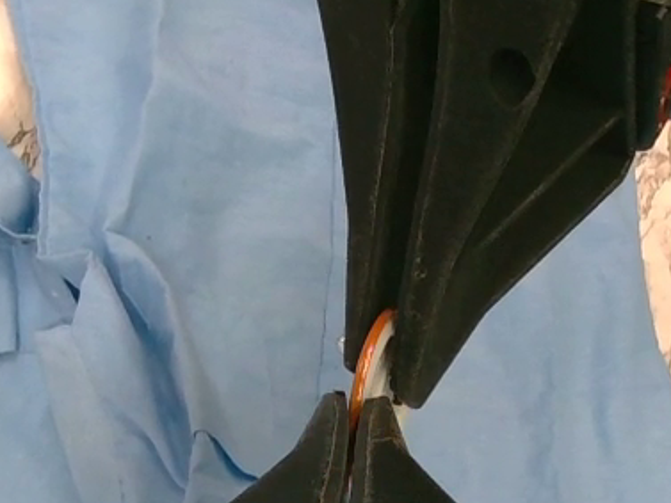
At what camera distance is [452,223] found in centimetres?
13.3

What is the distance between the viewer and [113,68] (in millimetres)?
430

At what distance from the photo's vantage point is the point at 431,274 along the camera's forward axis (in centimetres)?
13.9

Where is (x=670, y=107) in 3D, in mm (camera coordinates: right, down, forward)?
(75, -32, 153)

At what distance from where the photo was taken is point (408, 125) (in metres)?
0.136

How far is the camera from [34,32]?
432mm

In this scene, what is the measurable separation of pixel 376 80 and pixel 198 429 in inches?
6.33

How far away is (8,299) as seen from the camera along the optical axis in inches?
14.32

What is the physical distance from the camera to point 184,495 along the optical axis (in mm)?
250

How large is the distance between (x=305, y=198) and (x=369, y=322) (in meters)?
0.277

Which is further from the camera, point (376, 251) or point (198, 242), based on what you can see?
point (198, 242)

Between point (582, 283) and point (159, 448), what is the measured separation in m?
0.291

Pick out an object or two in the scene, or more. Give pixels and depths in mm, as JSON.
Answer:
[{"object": "brooch", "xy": [372, 349], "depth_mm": 147}]

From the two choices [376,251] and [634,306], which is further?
[634,306]

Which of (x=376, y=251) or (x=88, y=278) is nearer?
(x=376, y=251)

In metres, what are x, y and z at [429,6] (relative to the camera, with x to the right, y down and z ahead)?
(0.017, -0.043, 0.126)

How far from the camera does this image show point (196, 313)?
0.363 metres

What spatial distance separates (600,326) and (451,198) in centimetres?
33.5
